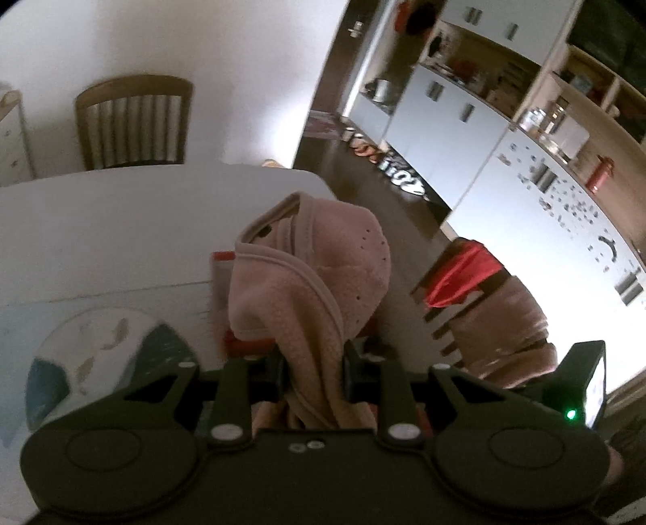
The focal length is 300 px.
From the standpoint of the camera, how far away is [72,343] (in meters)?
0.266

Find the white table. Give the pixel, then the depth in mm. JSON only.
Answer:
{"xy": [121, 218], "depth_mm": 401}

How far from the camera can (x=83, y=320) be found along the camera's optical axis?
28.9 cm

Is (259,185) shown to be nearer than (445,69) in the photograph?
Yes

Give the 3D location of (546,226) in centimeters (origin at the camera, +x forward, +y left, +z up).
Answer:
(133.3, -129.9, 27.1)

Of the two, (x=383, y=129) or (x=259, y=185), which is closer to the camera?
(x=259, y=185)

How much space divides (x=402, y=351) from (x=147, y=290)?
0.329 meters

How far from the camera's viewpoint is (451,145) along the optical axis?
5.997 feet

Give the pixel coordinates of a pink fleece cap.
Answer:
(311, 279)

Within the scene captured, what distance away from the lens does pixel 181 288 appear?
14.42 inches

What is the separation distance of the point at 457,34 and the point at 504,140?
3.692 ft

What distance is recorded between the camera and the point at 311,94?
1.153 metres

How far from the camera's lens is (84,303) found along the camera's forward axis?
0.302m

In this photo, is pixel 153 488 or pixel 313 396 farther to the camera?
pixel 313 396

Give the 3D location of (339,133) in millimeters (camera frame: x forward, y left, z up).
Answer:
(2616, -207, 1331)

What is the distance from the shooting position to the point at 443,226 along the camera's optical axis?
2.038m

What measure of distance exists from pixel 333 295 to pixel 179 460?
0.108 meters

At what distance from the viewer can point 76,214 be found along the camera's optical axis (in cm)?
37.4

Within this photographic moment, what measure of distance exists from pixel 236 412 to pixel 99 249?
41.9cm
